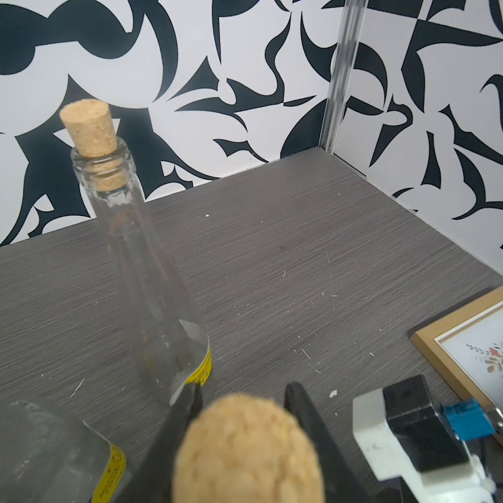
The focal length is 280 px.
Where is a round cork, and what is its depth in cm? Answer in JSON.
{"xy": [245, 442], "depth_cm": 5.9}
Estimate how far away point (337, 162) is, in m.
0.751
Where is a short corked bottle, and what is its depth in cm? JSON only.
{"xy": [19, 453], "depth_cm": 15.4}
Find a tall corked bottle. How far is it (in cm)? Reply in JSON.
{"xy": [162, 318], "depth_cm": 22.0}
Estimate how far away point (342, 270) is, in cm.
50.4
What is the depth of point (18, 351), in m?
0.404
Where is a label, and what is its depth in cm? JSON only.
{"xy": [117, 463], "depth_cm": 22.9}
